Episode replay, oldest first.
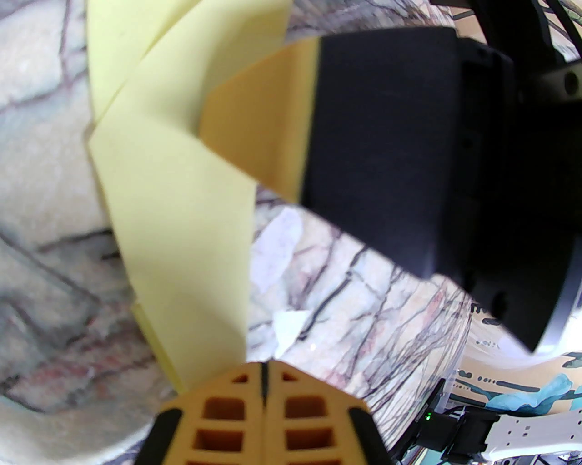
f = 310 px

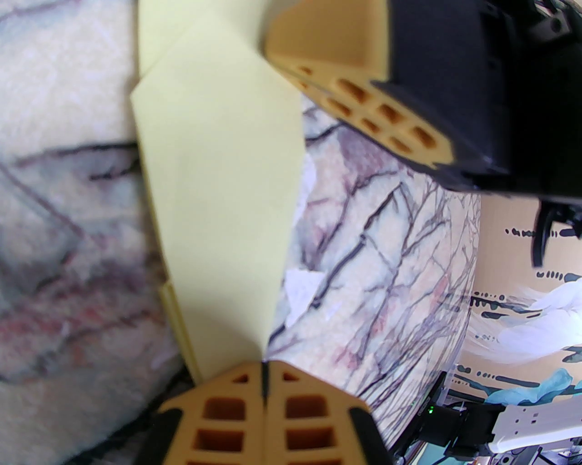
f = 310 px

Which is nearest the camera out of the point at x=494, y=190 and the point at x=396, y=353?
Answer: Weighing the point at x=494, y=190 against the point at x=396, y=353 for camera distance, the nearer is the point at x=494, y=190.
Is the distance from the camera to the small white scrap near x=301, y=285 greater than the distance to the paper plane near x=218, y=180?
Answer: yes
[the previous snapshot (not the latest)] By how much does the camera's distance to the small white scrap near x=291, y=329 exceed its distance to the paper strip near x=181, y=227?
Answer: The camera's distance to the small white scrap near x=291, y=329 is greater than its distance to the paper strip near x=181, y=227 by 3.5 cm.
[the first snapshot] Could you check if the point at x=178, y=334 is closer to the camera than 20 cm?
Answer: yes
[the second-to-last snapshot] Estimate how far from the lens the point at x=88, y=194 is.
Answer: Relative to the camera, the point at x=88, y=194 sits at a depth of 6.6 cm.
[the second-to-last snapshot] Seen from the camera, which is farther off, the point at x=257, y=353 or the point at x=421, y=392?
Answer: Of the pair the point at x=257, y=353 and the point at x=421, y=392, the one farther out is the point at x=421, y=392.
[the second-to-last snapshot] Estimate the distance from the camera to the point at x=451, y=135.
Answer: Looking through the camera, the point at x=451, y=135 is about 5.0 cm away.
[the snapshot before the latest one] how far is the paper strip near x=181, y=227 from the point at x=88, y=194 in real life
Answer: The real-world distance between the point at x=88, y=194 and the paper strip near x=181, y=227 is approximately 2.8 cm.
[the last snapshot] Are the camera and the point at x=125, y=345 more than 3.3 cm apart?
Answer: yes
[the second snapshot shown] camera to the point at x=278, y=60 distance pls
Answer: From the lens, the point at x=278, y=60 is about 7.7 cm away.
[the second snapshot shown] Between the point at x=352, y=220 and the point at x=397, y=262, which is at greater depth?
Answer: Between the point at x=352, y=220 and the point at x=397, y=262, the object deeper in the scene is the point at x=397, y=262.
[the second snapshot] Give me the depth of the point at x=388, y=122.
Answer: Seen from the camera, the point at x=388, y=122 lies at a depth of 7.7 cm.
